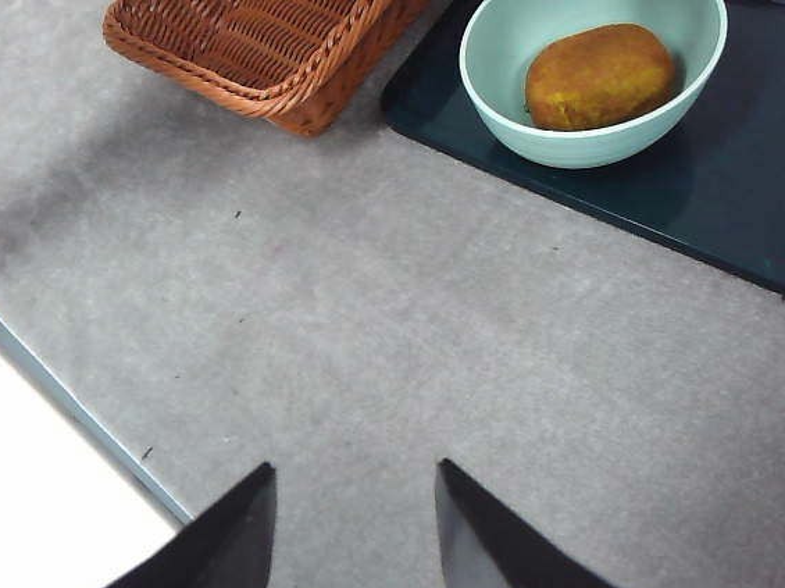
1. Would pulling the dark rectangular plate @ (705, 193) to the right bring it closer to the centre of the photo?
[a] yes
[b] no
b
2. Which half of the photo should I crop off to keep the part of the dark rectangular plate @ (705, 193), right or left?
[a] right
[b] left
b
